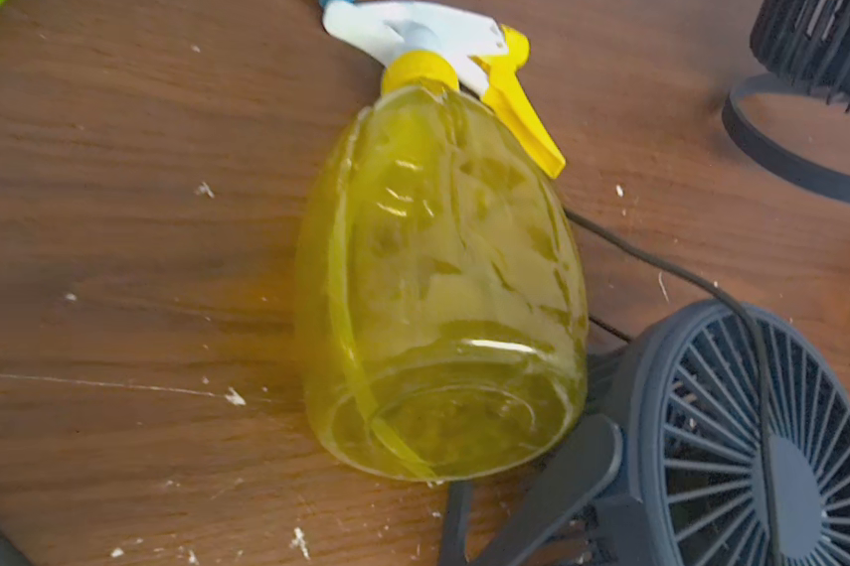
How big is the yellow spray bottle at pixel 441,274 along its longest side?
18.2cm
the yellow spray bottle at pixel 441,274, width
8.0cm
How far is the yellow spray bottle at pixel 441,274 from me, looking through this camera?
17.7cm
